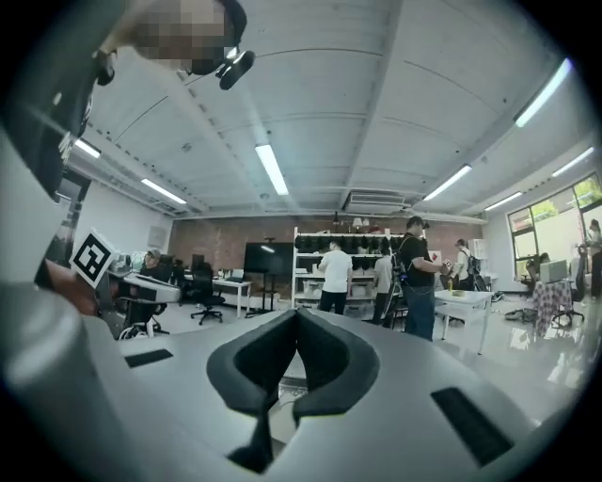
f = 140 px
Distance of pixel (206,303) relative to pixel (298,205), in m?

3.216 metres

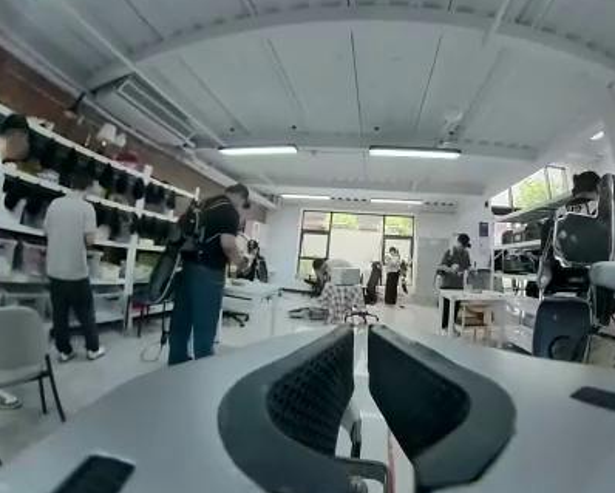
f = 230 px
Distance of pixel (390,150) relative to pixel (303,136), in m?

1.364 metres

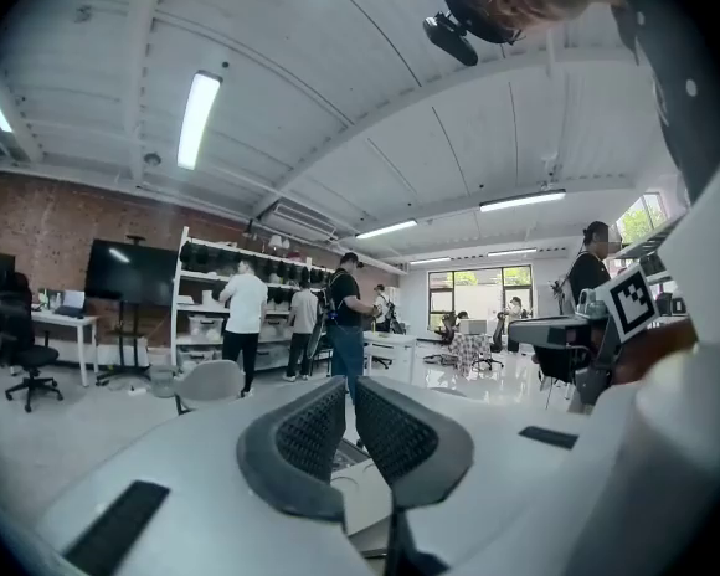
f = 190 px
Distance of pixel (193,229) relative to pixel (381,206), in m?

3.235 metres

